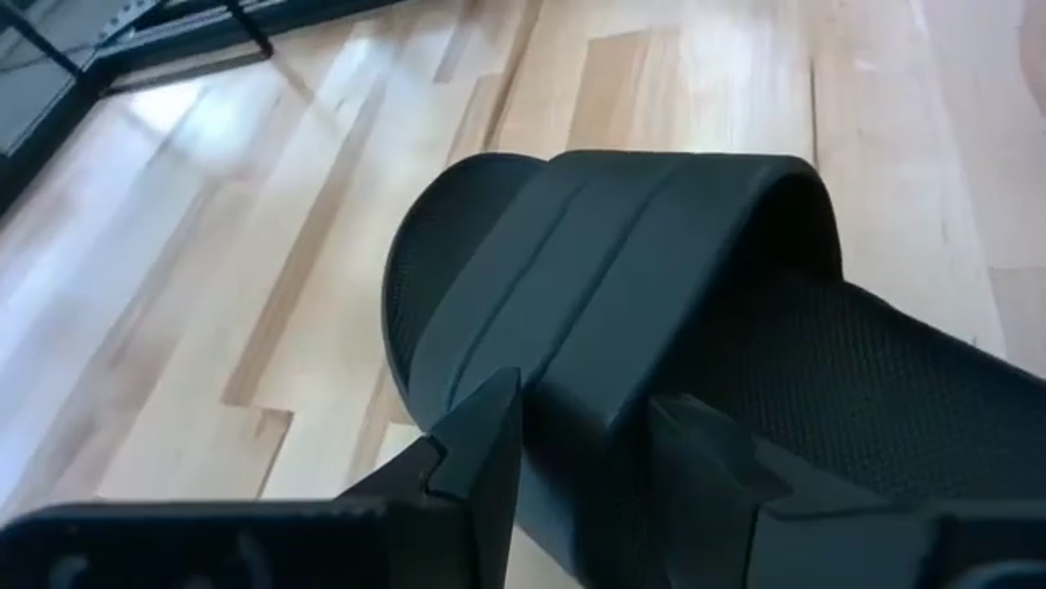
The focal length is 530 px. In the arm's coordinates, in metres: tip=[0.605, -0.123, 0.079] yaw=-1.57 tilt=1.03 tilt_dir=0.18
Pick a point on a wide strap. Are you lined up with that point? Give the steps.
Wide strap: pixel (572, 411)
Spot straight below the gripper: (576, 391)
Gap right in the image ≈ 0.000 m
Gap up in the image ≈ -0.008 m
Image right, in the arm's axes = (cos(yaw), sin(yaw)) = (cos(-1.57), sin(-1.57)) = (0.001, -1.000)
Image up, in the arm's axes = (-sin(yaw), cos(yaw)) = (1.000, 0.001)
Move = gap right · image right + gap up · image up = 0.000 · (0.001, -1.000) + (-0.008) · (1.000, 0.001) = (-0.008, 0.000) m
Target = tip + move = (0.605, -0.123) + (-0.008, 0.000) = (0.597, -0.123) m
Distance to move = √((-0.008)² + 0.000²) = 0.008 m
Lined up (within 0.02 m)? 0.008 < 0.02, so yes
